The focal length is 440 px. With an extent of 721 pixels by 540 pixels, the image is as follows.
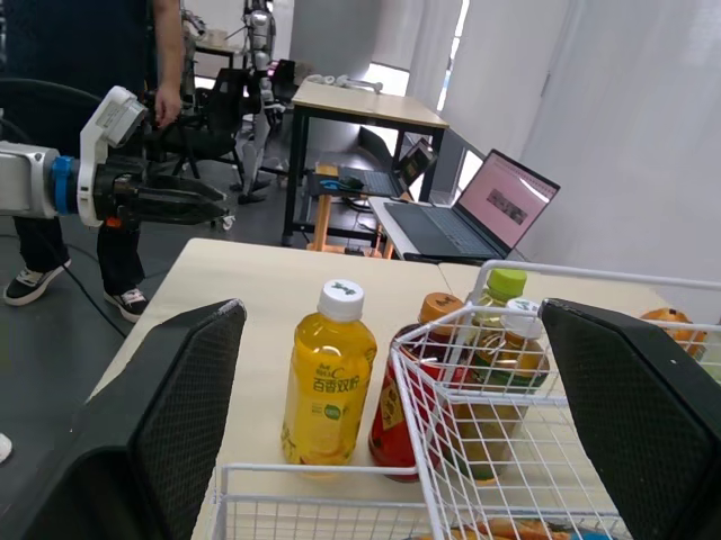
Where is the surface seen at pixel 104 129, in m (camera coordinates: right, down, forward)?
(-0.211, -0.116, 0.357)

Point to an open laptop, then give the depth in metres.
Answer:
(496, 204), 1.127 metres

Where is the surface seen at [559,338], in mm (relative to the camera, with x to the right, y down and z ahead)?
(44, 15, 97)

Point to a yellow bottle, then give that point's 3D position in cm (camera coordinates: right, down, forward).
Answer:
(326, 383), at (-2.5, 7.7, 30.3)

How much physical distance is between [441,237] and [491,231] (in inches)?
5.42

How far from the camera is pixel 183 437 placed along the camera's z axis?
0.068m

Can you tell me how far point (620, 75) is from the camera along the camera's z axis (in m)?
0.964

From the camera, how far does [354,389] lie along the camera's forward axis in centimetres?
31.2

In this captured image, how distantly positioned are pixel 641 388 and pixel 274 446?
344mm

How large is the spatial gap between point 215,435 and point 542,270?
0.168 metres

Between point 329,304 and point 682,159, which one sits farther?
point 682,159

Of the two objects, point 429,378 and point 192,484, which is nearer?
point 192,484

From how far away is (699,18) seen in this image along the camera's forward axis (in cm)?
79.7

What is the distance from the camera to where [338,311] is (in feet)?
0.962

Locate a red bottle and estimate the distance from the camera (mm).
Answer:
(392, 419), 335 mm

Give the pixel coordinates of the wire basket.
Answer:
[419, 396]

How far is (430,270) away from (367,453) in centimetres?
38.4

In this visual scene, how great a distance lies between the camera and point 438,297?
31.4 centimetres

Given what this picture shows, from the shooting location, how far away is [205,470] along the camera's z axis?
3.03 inches

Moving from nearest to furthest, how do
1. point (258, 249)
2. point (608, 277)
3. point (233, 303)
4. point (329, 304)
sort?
point (233, 303)
point (608, 277)
point (329, 304)
point (258, 249)

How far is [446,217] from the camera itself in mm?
1203
